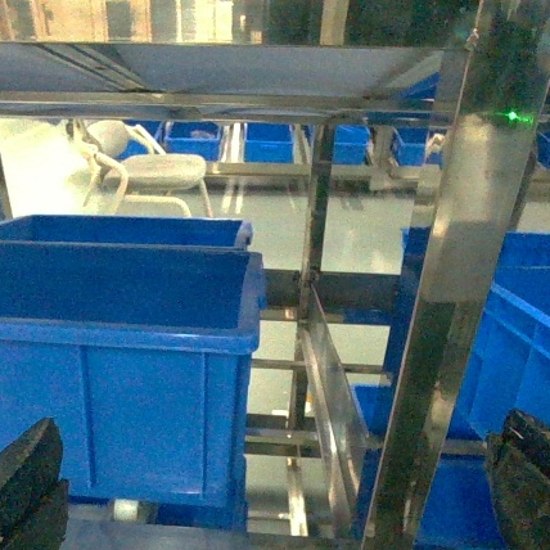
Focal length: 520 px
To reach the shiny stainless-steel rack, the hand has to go right.
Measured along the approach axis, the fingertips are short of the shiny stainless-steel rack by 17.7 centimeters.
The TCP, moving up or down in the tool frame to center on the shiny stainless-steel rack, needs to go 5.7 centimeters up.
